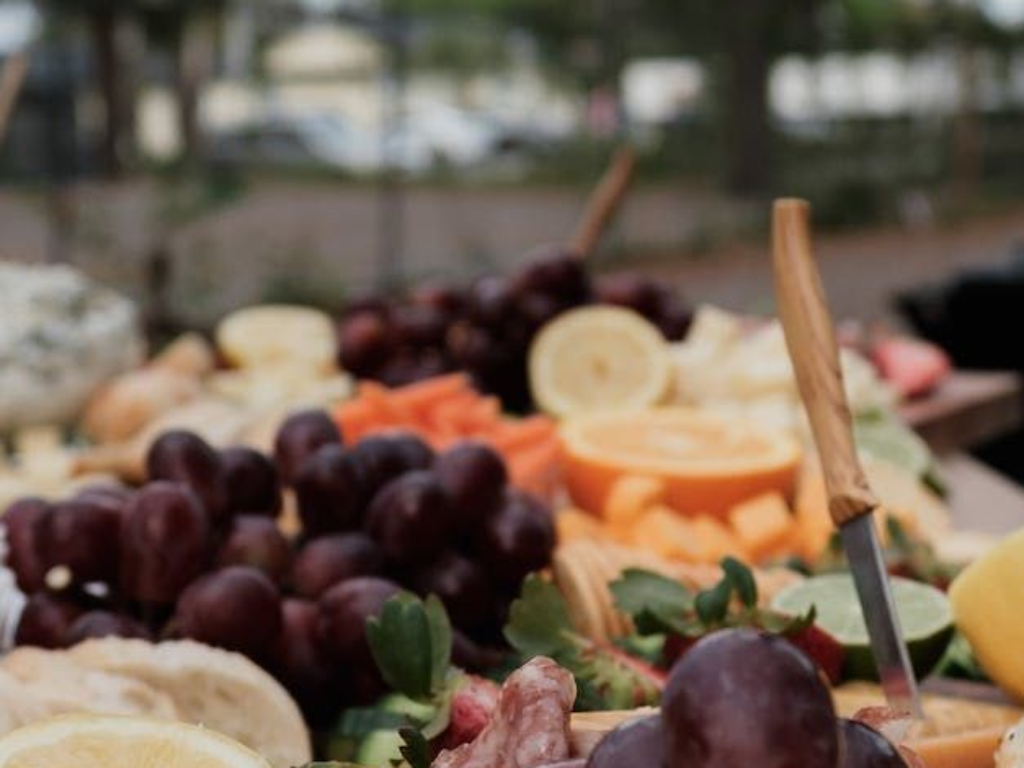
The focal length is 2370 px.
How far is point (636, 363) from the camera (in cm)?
90.3
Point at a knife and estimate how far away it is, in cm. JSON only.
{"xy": [838, 442], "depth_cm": 49.7}
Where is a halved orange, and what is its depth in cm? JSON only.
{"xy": [676, 458], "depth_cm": 74.2}
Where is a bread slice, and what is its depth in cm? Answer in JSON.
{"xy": [211, 692], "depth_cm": 53.2}
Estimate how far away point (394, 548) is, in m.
0.600
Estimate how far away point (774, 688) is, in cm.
35.3
